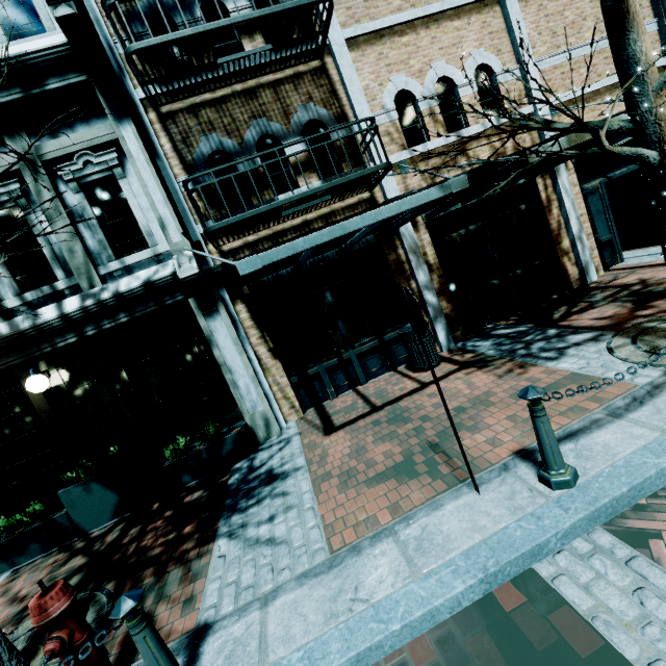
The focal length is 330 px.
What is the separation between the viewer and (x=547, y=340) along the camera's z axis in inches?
223

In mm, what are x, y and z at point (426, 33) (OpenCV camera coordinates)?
(1934, -6212, 6914)

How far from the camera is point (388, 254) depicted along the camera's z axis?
23.2 feet

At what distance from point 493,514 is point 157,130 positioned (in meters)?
7.65

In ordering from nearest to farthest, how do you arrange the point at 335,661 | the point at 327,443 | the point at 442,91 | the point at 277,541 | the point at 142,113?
the point at 335,661 < the point at 277,541 < the point at 327,443 < the point at 142,113 < the point at 442,91

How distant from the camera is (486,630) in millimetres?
2141

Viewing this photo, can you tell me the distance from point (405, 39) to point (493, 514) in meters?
8.57

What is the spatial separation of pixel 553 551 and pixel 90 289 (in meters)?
7.11

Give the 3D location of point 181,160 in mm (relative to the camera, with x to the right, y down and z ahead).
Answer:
(-2810, -3196, 6180)

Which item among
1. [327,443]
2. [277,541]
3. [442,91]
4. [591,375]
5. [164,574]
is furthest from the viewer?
[442,91]

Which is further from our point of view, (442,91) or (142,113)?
(442,91)

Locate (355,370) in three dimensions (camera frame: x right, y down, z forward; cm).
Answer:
(49, 83, 725)

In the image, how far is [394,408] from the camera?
5559mm

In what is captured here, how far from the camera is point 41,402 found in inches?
230

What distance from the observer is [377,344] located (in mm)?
7305

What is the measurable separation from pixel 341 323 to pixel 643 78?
210 inches

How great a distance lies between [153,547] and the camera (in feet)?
14.4

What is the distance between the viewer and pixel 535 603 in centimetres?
218

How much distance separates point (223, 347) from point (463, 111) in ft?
17.0

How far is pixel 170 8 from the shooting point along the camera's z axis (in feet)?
19.6

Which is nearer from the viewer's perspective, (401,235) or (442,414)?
(442,414)

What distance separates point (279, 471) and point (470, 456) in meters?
2.77

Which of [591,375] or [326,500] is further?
[591,375]
